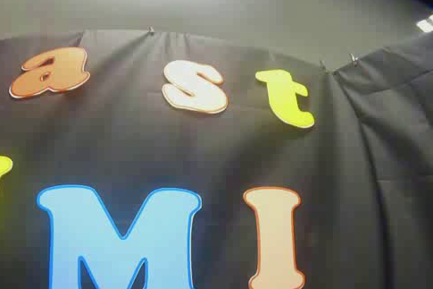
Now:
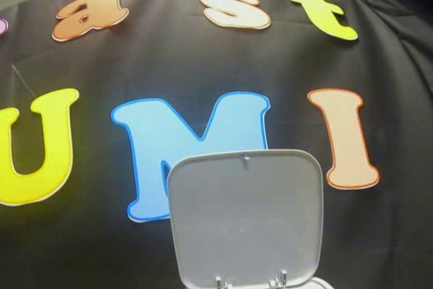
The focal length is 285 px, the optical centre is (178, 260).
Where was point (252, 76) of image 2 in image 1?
[191, 169]
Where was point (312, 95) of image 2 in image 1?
[248, 193]
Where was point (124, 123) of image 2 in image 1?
[48, 208]
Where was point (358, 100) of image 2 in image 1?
[295, 199]
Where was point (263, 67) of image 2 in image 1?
[205, 159]
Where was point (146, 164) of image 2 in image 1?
[63, 257]
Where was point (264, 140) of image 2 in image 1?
[188, 243]
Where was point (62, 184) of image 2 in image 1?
out of view
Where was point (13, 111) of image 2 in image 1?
out of view
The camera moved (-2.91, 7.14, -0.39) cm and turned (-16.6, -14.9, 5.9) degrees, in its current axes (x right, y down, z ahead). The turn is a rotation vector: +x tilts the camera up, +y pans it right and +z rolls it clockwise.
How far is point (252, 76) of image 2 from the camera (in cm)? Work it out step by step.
Match in image 1: (191, 169)
Lens distortion: too large to triangulate
Depth ≈ 49.6 cm
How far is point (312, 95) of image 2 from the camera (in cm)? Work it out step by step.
Match in image 1: (248, 193)
Lens distortion: too large to triangulate
Depth ≈ 50.2 cm
